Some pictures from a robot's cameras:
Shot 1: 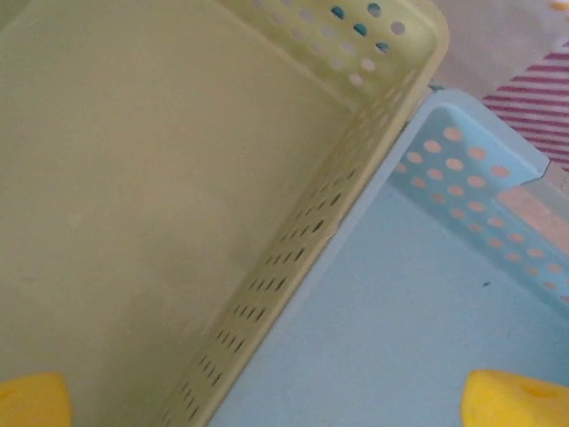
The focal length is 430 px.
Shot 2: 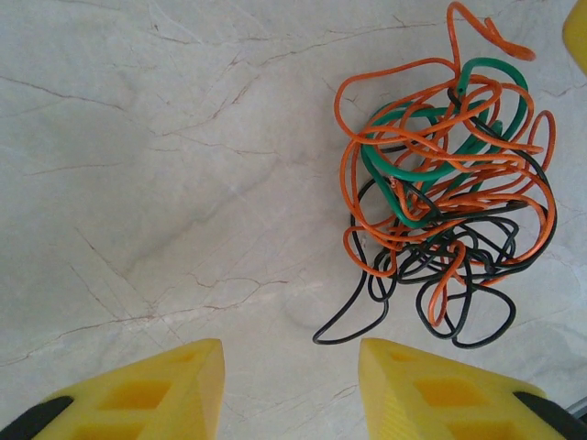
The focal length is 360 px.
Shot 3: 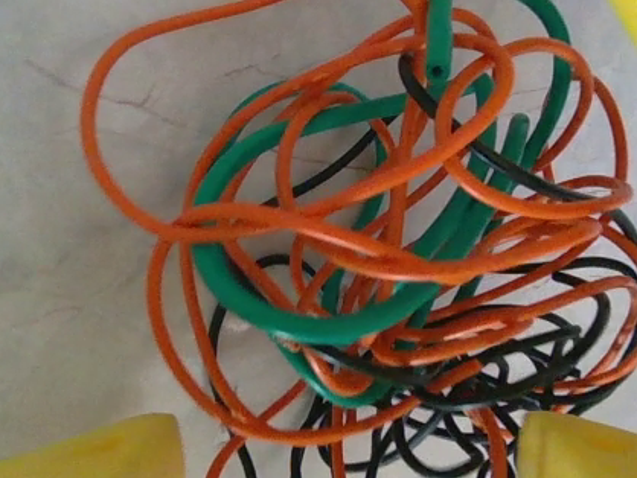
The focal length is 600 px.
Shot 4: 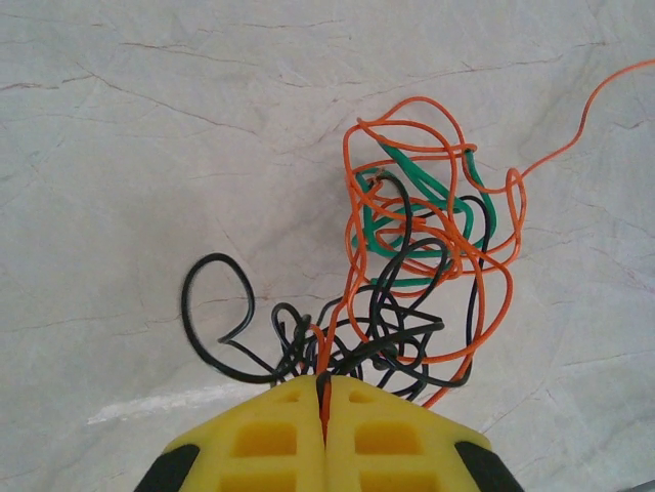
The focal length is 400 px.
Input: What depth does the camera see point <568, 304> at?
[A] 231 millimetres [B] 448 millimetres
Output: A
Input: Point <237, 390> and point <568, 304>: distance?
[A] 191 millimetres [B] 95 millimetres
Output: A
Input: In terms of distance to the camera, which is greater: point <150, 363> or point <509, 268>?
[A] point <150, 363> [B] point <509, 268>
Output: B
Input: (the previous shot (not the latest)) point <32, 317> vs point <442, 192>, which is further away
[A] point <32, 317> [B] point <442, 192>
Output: B
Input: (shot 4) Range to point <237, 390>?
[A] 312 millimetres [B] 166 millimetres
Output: B
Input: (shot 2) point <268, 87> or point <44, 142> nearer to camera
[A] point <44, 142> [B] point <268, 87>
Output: A
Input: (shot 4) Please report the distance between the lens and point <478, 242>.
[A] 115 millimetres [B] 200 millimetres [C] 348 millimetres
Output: B
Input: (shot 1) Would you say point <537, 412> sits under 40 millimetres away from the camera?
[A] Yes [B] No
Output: B
